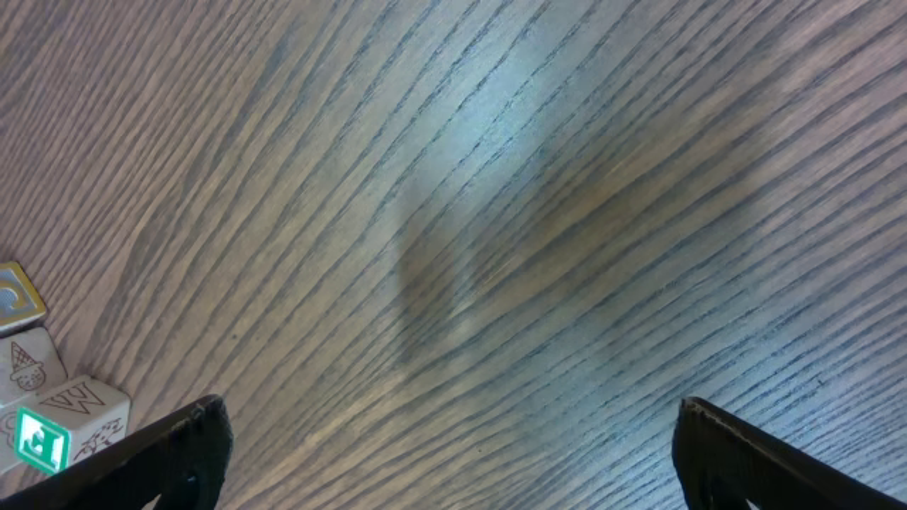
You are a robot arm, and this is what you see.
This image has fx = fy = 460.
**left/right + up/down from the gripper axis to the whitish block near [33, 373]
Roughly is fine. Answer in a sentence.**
Aligning the claw with the whitish block near [33, 373] in the gripper's frame takes 8 inches to the left and 3 inches down.

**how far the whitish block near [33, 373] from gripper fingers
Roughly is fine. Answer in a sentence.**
From the fingertips, the distance to the whitish block near [33, 373] comes to 10 inches.

